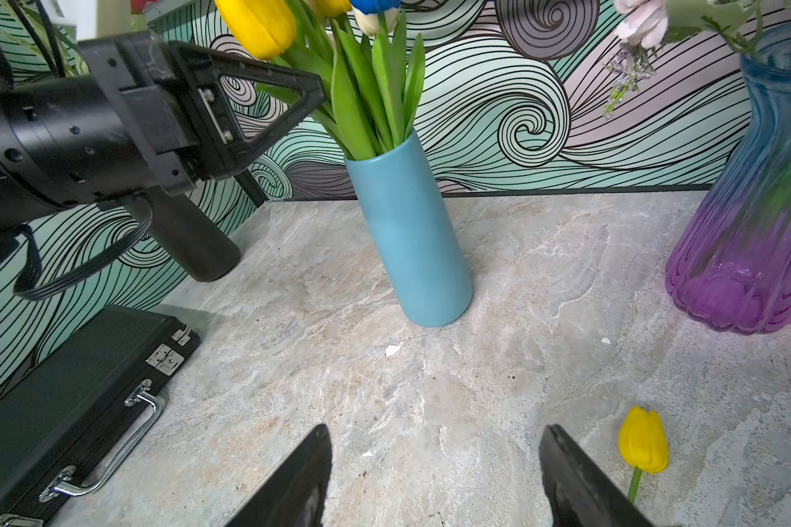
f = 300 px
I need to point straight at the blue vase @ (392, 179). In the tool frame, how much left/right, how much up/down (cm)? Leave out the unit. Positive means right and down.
-3.7, -3.3

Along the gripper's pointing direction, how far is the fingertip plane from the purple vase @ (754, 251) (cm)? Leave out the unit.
17.0

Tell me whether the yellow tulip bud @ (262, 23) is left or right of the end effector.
left

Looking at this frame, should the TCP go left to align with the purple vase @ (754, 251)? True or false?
false

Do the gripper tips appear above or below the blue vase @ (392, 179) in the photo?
below

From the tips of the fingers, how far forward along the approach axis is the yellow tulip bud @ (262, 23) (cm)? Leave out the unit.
15.5

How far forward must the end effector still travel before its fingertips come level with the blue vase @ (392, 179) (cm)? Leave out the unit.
21.1

